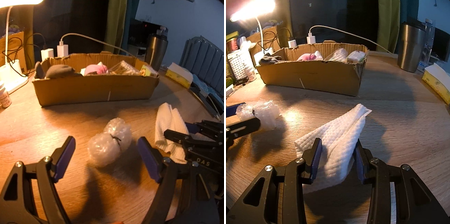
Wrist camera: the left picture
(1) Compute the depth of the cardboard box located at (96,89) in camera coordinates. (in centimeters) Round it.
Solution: 19 cm
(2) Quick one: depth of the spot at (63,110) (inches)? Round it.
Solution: 7 in
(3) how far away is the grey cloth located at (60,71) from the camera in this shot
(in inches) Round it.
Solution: 5 in
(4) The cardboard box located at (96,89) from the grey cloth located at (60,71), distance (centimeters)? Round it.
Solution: 8 cm
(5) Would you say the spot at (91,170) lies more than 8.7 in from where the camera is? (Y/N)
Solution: N
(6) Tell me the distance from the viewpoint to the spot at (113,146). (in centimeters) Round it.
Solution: 11 cm
